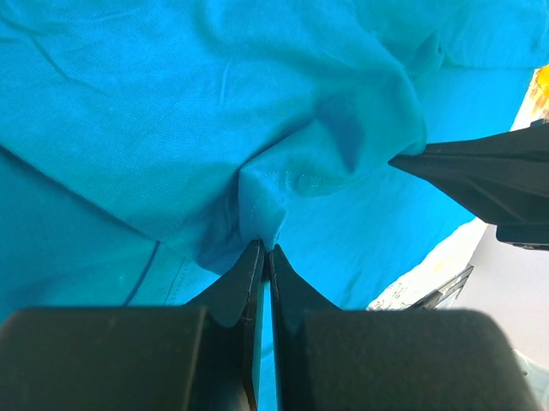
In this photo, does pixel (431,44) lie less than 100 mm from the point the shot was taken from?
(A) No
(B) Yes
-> (A) No
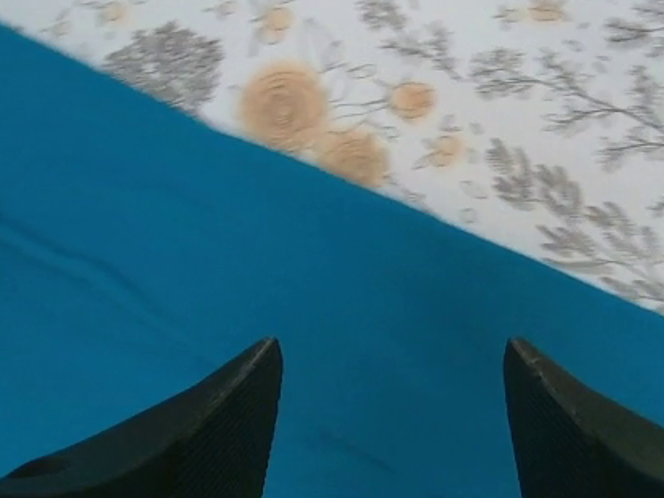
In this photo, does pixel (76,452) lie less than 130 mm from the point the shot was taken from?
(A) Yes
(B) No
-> (A) Yes
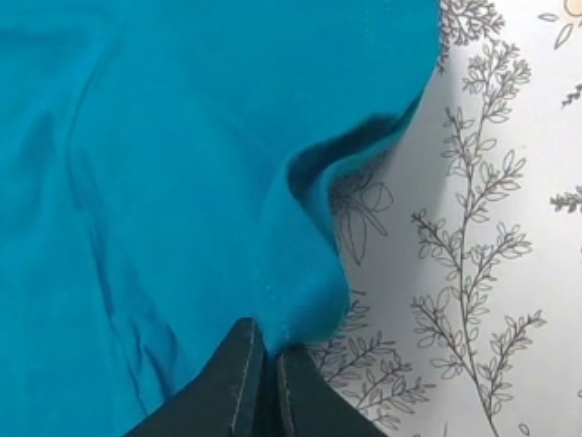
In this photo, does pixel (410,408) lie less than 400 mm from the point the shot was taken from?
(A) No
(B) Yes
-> (B) Yes
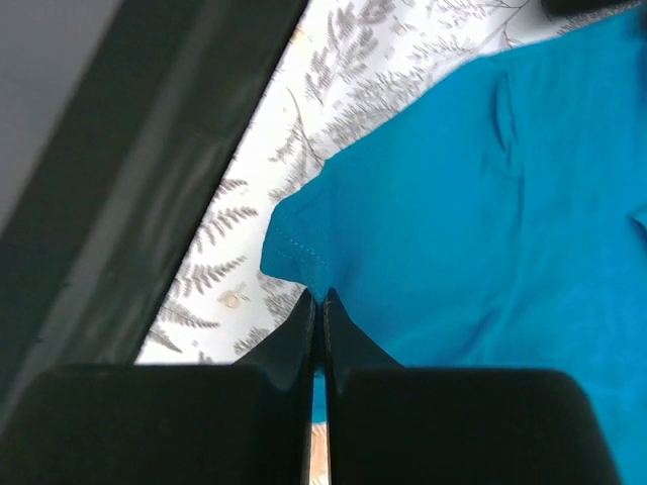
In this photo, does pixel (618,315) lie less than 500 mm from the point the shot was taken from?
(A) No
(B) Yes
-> (B) Yes
